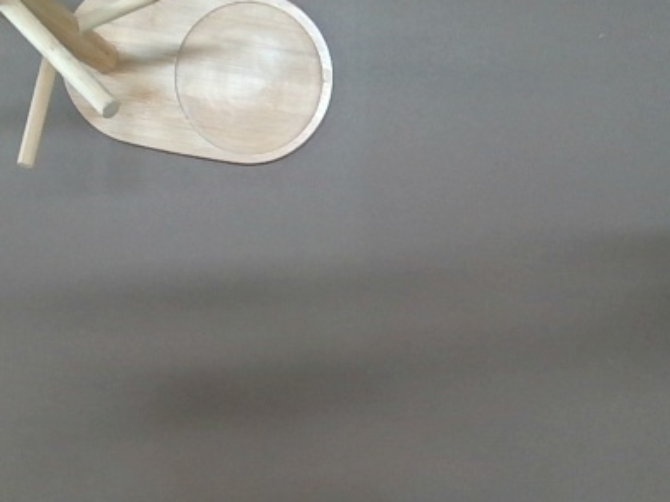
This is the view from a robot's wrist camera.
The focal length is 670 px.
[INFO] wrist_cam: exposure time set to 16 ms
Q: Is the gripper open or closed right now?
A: Can't tell; no gripper is visible.
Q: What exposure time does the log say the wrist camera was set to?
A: The log says the exposure time was set to 16 ms.
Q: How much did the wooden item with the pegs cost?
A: Can't tell from a photo.
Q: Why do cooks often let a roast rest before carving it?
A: Resting lets the juices settle back into the meat, so less runs out when it's cut.
Q: Please estimate how far the rack located at (242, 79) lies from point (280, 216).
A: ~4.6 inches
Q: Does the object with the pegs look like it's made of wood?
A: Yes, it looks wooden.
Q: From where this photo was taken, how far away is point (155, 269)?
A: ~22.1 inches
